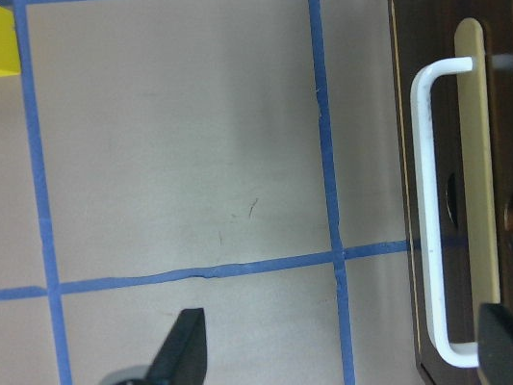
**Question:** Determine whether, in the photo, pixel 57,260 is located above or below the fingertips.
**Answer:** above

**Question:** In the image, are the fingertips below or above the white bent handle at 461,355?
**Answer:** above

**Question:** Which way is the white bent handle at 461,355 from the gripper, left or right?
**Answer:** right

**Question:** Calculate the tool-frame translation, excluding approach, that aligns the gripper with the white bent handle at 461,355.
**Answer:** 7.1 cm to the right / 5.8 cm down

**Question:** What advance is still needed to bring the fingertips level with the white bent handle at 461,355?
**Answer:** roughly 7.3 cm

